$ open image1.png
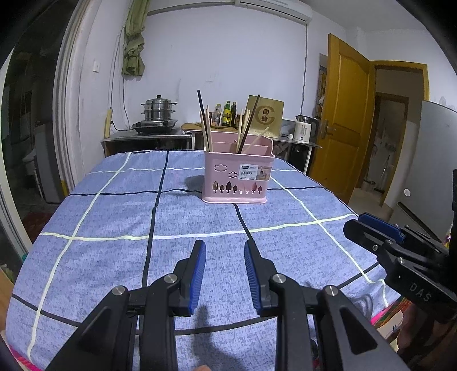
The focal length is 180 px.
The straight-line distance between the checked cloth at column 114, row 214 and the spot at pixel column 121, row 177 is 19.1 cm.
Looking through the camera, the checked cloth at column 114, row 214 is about 29.0 cm away.
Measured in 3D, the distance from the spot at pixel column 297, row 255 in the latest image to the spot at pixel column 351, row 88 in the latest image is 190.6 cm.
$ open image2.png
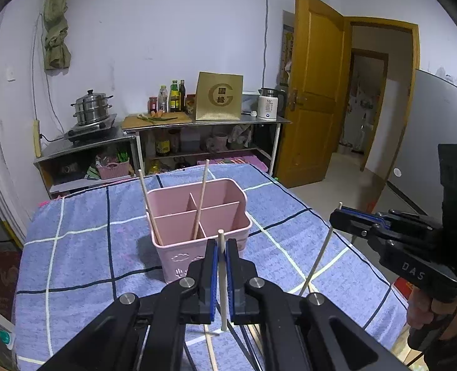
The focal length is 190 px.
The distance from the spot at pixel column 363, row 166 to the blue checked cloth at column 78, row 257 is 346.4 cm.
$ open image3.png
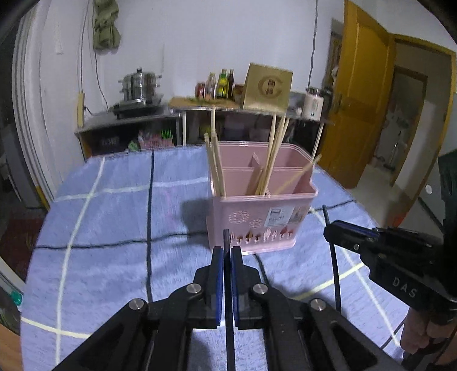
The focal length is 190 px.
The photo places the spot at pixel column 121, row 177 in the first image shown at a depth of 43.5 cm.
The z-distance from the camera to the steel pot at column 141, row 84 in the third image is 98.5 cm.
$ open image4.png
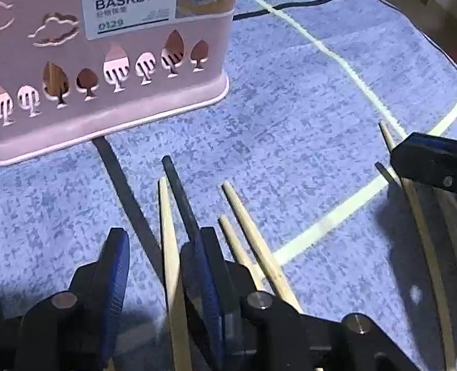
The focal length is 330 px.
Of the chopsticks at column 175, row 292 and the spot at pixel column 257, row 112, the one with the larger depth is the spot at pixel column 257, row 112.
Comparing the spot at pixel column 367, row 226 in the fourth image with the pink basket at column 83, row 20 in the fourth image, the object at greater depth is the spot at pixel column 367, row 226 in the fourth image.
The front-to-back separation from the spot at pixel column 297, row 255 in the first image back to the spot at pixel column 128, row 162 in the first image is 27.5 cm.
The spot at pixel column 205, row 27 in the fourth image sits 13.6 cm from the camera.
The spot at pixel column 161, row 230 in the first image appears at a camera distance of 27.5 cm.
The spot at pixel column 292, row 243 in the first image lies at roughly 27.9 cm from the camera.
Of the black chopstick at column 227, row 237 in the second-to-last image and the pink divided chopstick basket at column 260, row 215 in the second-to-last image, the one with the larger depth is the pink divided chopstick basket.
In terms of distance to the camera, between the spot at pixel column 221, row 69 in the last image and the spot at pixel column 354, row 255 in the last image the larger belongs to the spot at pixel column 221, row 69 in the last image.
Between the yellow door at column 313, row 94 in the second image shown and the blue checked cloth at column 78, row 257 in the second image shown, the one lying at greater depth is the yellow door.
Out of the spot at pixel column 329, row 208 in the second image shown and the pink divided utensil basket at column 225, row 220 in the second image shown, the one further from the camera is the spot at pixel column 329, row 208 in the second image shown.
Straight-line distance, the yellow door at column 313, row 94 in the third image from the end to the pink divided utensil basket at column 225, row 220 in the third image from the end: 160.3 cm.
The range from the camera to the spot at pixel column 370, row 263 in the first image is 22.9 cm.
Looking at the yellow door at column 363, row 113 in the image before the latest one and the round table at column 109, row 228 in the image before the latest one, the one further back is the yellow door.
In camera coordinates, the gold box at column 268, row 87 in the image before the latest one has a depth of 104.0 cm.
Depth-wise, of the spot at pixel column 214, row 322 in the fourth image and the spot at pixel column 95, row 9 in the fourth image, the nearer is the spot at pixel column 214, row 322 in the fourth image.
